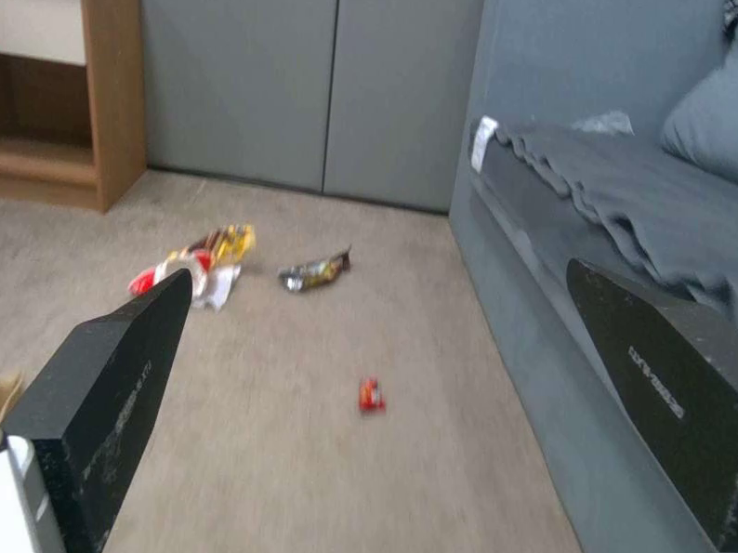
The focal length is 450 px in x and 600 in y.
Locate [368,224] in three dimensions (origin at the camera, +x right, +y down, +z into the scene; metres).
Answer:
(-0.003, -0.108, 1.249)

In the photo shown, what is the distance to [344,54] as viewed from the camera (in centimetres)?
121.1

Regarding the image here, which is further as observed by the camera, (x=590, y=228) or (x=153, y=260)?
(x=153, y=260)

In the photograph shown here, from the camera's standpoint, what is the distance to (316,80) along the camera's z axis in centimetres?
124.1

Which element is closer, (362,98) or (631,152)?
(631,152)

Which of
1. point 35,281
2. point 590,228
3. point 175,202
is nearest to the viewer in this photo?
point 590,228

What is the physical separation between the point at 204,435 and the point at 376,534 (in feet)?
0.824

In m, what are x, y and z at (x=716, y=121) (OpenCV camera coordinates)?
(0.650, -0.219, 0.878)

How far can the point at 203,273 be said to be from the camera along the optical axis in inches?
33.77

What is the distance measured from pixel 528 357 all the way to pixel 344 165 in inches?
29.42

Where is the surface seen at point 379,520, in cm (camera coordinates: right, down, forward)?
(1.2, 22.3, 55.4)

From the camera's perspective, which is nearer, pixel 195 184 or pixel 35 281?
pixel 35 281

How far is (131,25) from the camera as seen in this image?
1.118 m

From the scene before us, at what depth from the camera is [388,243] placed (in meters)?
1.184

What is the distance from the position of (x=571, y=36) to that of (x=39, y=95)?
1404mm

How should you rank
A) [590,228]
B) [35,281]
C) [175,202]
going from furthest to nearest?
1. [175,202]
2. [35,281]
3. [590,228]

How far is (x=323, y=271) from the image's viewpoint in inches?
38.88

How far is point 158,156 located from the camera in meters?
1.313

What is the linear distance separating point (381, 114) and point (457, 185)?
0.263 m

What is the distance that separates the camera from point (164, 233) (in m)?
1.028

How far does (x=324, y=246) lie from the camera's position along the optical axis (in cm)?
110.9

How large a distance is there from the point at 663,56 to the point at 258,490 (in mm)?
1117

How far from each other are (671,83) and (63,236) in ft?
4.591
